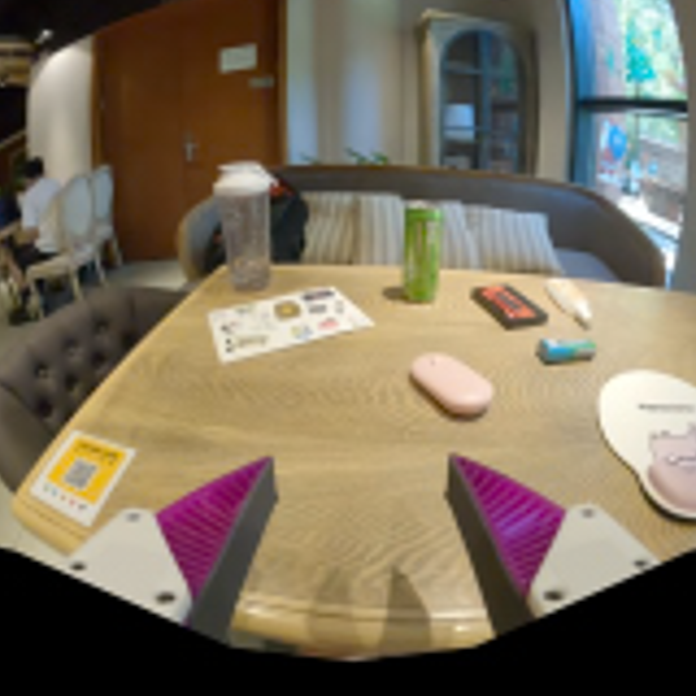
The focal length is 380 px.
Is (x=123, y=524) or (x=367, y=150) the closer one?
(x=123, y=524)

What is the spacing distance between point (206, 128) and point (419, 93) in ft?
5.83

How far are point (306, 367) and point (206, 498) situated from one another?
1.072ft

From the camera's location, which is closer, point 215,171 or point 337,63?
point 337,63

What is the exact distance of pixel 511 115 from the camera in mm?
2227

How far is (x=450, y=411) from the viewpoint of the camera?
364 mm

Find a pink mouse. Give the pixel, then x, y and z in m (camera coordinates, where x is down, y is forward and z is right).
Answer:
(450, 380), at (0.035, 0.382, 0.105)

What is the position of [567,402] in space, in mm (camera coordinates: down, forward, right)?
(65, 369, 242)

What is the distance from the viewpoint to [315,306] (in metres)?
0.58

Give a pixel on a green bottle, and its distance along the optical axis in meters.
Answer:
(419, 250), 0.540 meters

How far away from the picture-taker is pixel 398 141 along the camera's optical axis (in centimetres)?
265.5

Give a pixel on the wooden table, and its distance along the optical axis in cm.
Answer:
[345, 441], 34.3 cm

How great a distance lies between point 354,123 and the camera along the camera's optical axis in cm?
259.4

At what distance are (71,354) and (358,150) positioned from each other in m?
2.67

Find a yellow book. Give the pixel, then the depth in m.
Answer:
(71, 485), 0.268 m

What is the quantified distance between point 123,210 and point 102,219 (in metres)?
0.57

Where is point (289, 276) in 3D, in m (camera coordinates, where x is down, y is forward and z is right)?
(-0.132, 0.692, -0.109)

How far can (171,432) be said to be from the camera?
1.136ft

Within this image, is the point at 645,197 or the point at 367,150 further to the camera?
the point at 367,150

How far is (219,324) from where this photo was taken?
53.8cm

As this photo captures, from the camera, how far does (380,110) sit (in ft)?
8.32

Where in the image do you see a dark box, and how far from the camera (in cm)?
[511, 302], 54.6 cm
